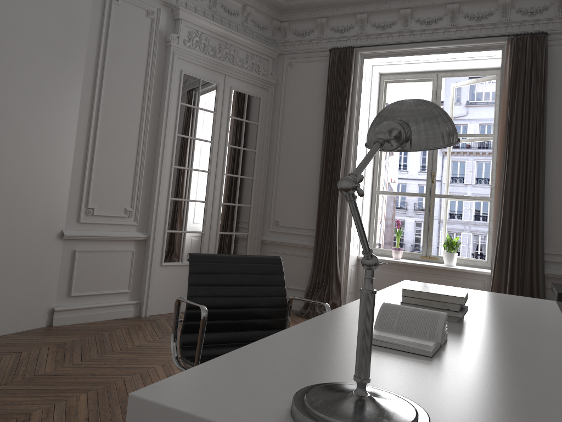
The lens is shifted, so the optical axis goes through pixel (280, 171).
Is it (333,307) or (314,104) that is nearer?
(333,307)

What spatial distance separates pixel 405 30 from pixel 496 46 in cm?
99

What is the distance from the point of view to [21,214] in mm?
3865

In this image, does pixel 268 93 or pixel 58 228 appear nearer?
pixel 58 228

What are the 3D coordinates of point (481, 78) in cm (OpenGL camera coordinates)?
(247, 115, -600)

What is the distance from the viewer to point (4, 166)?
3.72 metres

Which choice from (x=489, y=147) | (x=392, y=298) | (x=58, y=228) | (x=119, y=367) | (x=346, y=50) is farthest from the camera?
(x=489, y=147)

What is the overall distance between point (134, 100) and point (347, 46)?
8.37ft

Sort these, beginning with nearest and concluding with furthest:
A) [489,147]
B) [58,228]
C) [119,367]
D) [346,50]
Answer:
[119,367] → [58,228] → [346,50] → [489,147]

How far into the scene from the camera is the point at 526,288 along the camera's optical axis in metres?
4.58

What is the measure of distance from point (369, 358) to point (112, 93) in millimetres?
4158

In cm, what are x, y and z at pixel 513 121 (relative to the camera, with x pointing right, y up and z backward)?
(231, 50, -483)

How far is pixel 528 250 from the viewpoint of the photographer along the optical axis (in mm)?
4619

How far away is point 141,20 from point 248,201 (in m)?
2.34

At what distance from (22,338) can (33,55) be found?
2.22 meters

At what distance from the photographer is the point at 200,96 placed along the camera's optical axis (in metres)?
5.27

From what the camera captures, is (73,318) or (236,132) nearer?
(73,318)

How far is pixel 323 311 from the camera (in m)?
5.33

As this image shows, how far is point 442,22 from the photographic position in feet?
17.5

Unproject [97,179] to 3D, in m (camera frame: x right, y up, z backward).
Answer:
(-1.68, -0.07, -4.46)

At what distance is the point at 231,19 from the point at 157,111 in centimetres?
152

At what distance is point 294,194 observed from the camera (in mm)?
5917

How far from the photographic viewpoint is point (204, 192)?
533 cm
